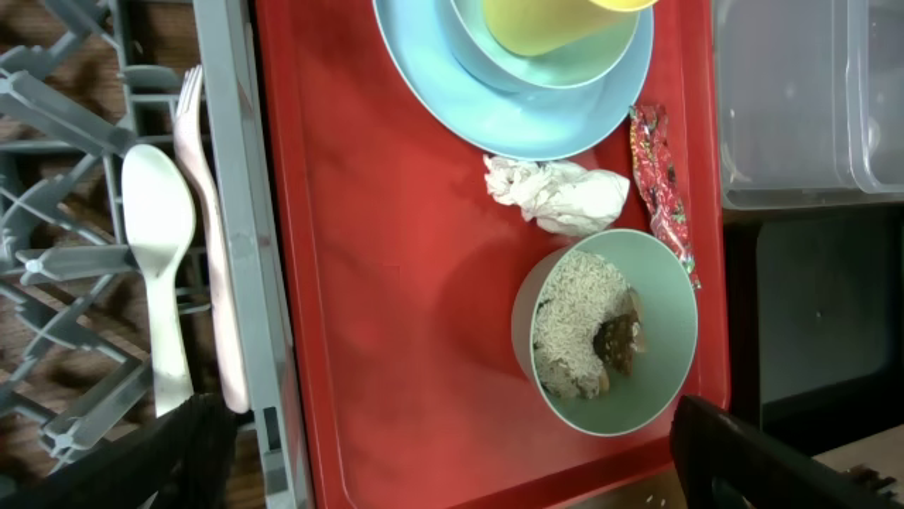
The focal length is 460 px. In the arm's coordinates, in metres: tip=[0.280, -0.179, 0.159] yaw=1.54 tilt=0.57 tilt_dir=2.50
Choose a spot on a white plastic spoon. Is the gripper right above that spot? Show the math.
White plastic spoon: pixel (157, 269)
Where the gripper would land: (346, 315)
Offset right in the image: about -0.083 m
Offset up in the image: about 0.026 m
Image right, in the arm's axes = (cos(yaw), sin(yaw)) = (cos(1.54), sin(1.54)) = (0.031, 1.000)
Image up, in the arm's axes = (-sin(yaw), cos(yaw)) = (-1.000, 0.031)
Move = offset right * image right + offset up * image up = -0.083 * (0.031, 1.000) + 0.026 * (-1.000, 0.031) = (-0.029, -0.082) m
New position = tip + move = (0.280, -0.179) + (-0.029, -0.082) = (0.251, -0.261) m
Length of the move = sqrt((-0.029)^2 + (-0.082)^2) = 0.087 m
Lined up (within 0.02 m)? 0.087 >= 0.02, so no
